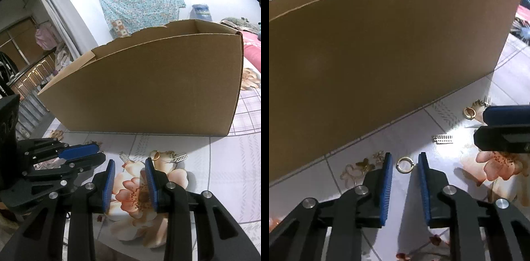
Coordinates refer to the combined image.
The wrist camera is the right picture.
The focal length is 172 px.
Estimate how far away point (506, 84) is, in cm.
18.9
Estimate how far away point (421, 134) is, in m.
0.147
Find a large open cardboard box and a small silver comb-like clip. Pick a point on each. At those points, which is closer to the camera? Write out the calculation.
Large open cardboard box: pixel (348, 63), depth ~ 8.4 cm
Small silver comb-like clip: pixel (443, 138), depth ~ 14.5 cm
Depths: 8.4 < 14.5
Answer: large open cardboard box
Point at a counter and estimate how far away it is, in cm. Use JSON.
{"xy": [354, 145], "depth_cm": 14.0}
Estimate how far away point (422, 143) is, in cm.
14.2
